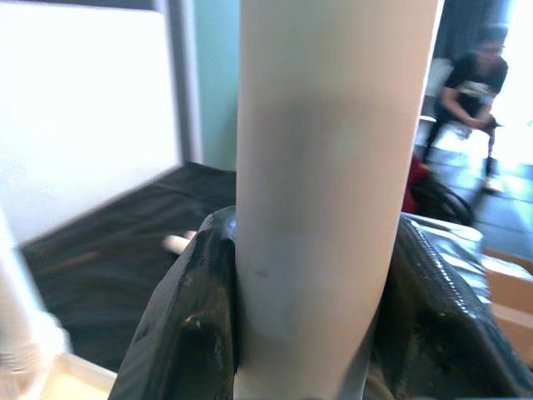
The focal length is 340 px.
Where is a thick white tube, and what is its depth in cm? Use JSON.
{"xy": [334, 68], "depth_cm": 5.2}
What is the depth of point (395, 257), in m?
0.065
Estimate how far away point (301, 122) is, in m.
0.054
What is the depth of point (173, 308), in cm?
5.6
